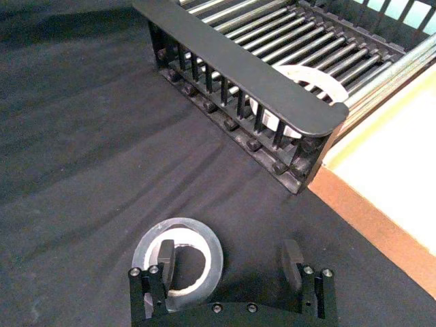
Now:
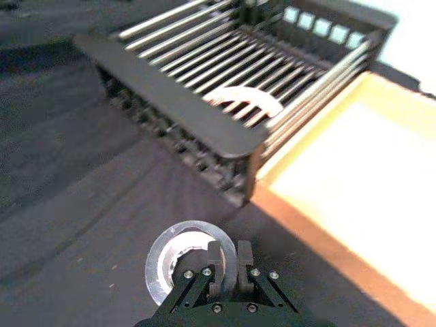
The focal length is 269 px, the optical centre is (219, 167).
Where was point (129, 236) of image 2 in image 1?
[177, 212]
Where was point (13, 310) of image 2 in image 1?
[62, 272]
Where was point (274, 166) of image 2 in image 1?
[340, 152]
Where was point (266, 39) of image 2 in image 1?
[326, 17]
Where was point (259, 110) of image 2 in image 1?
[320, 90]
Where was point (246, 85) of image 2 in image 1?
[304, 64]
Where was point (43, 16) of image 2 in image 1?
out of view
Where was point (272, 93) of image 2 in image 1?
[332, 75]
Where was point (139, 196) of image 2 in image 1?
[187, 172]
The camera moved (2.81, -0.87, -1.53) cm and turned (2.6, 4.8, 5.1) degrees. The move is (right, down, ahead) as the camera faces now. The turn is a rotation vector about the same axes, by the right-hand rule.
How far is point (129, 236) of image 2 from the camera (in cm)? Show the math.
In image 1: (177, 212)
Lens distortion: small
Corrected for the turn = (177, 212) rotated by (-2.6, -4.8, -5.1) degrees = (158, 230)
Shift in x = 158 − 129 = 29 px
Pixels from centre = 158 − 219 = -61 px
Depth = (focal length × move right − pixels from centre × move ahead) / shift = (269 × 2.81 − (-61) × (-1.53)) / 29 = (755.89 − 93.33) / 29 = 662.56 / 29 = 22.8 cm
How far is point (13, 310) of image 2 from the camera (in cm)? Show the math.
In image 1: (62, 272)
Lens distortion: small
Corrected for the turn = (62, 272) rotated by (-2.6, -4.8, -5.1) degrees = (38, 308)
Shift in x = 38 − 13 = 25 px
Pixels from centre = 38 − 219 = -181 px
Depth = (focal length × move right − pixels from centre × move ahead) / shift = (269 × 2.81 − (-181) × (-1.53)) / 25 = (755.89 − 276.93) / 25 = 478.96 / 25 = 19.2 cm
